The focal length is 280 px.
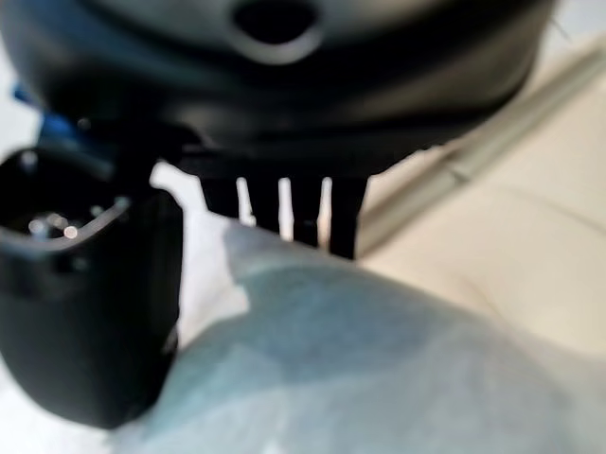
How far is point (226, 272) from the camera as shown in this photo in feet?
0.38

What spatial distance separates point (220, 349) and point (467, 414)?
81mm

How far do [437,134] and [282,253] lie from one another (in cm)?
6.7

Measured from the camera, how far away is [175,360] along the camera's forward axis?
103 millimetres

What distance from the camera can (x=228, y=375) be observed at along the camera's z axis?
0.10 m

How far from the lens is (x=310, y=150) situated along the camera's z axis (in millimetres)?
66

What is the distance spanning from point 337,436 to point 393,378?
2.6cm

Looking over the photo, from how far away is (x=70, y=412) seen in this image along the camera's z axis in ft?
0.24

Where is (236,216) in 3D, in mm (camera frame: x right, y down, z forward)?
(-32, -10, 137)

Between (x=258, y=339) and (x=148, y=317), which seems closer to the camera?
(x=148, y=317)

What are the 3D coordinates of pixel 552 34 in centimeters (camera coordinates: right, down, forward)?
(41.9, -33.9, 46.9)

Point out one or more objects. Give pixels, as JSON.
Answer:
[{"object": "grey cushion", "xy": [379, 359]}]

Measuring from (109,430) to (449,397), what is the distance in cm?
11.1

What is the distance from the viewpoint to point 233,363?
0.10 m

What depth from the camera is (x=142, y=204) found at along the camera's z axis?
63mm

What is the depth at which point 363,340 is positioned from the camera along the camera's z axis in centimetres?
9.4

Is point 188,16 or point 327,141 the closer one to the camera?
point 188,16

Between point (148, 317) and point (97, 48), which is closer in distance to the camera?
point (97, 48)
